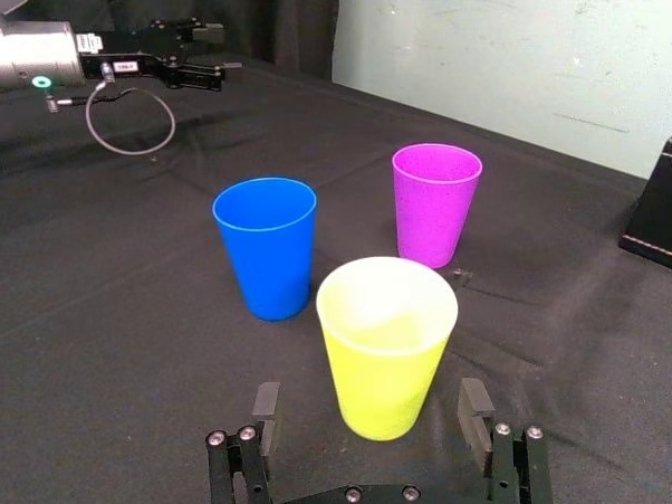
Question: Let me know the depth of the spot at pixel (49,69). No need to be exact.
Answer: about 40 cm

Question: Depth to the spot at pixel (109,138), please. No need to be exact.
Answer: about 56 cm

Question: the camera and the spot at pixel (531,265) more than 26 cm apart?
Answer: yes

Question: For the log: distance between the spot at pixel (109,138) and the spot at pixel (186,72)? No need to be exact.
Answer: about 19 cm

Question: Between the spot at pixel (330,110) and the spot at pixel (39,0), how far is it? No need to be exact.
Answer: about 54 cm

Question: What's the range from the camera to the spot at pixel (330,110)? No need to be exact.
Answer: about 64 cm

Question: Let me check the distance from the spot at pixel (49,69) to the spot at pixel (531,265). No need to be exact.
Answer: about 46 cm

Question: Report the depth value at the spot at pixel (39,0). No need to be exact.
Answer: about 74 cm

